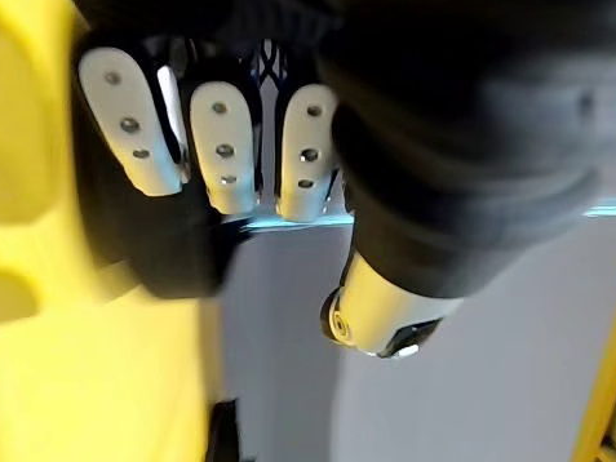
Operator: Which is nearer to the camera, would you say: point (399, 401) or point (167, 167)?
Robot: point (167, 167)
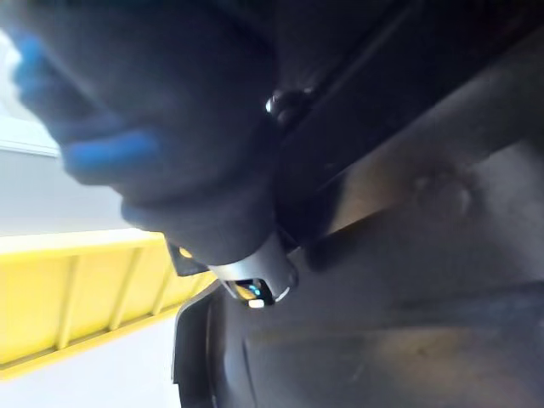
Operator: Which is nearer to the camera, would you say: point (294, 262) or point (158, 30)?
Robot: point (158, 30)
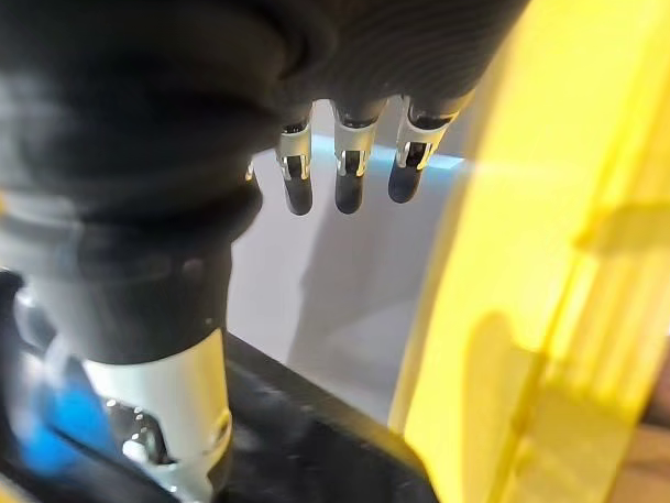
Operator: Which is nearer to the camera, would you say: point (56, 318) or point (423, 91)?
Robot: point (56, 318)
